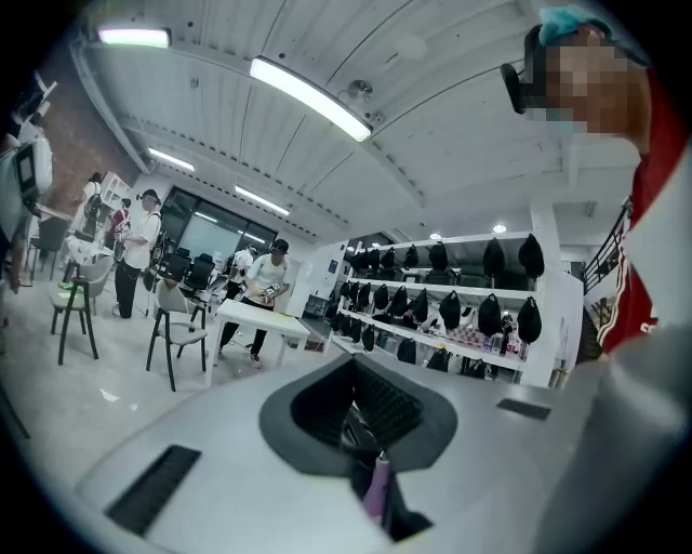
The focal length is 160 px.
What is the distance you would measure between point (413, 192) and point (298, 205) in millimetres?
2233

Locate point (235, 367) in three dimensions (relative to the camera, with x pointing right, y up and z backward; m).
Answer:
(-1.320, -1.074, -1.512)

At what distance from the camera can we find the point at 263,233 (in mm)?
4537

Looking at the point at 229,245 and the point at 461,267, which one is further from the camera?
the point at 229,245

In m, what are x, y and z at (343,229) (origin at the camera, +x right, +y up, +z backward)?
(-0.143, 1.064, -3.791)

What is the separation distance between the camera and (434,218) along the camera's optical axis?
2.20 metres

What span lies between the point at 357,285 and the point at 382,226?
1.61 meters

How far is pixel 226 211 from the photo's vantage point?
3925mm

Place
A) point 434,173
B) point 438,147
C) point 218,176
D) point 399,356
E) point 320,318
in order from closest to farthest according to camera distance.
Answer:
point 399,356 → point 438,147 → point 434,173 → point 218,176 → point 320,318

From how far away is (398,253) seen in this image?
1.78 meters

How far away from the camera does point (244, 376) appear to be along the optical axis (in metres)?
1.45

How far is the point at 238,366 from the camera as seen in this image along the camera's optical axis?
155.9cm

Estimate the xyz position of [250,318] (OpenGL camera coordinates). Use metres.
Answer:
(-0.808, -0.360, -1.190)

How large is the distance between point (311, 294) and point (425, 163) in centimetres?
435.7

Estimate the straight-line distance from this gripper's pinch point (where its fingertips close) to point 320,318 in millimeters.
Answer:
5242

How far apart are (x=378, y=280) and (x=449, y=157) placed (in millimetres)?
1634

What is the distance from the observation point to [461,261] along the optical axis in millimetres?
1528

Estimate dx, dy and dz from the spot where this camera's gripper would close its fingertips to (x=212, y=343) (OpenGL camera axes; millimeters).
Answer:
(-1075, -485, -887)

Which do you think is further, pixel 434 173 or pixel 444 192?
pixel 444 192

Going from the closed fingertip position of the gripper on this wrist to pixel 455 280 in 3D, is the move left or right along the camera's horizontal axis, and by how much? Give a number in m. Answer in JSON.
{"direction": "right", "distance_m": 0.973}

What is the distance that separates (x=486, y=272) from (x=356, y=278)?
1.50 meters

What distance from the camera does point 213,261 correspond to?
341.0cm

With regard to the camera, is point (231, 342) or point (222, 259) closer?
point (231, 342)

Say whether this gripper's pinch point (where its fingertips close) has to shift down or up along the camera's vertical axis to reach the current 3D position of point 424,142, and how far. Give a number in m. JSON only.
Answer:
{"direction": "up", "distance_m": 1.477}

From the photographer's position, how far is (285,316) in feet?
5.93

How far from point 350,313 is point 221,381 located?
1564 mm

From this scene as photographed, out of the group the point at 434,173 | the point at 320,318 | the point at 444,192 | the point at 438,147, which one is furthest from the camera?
the point at 320,318
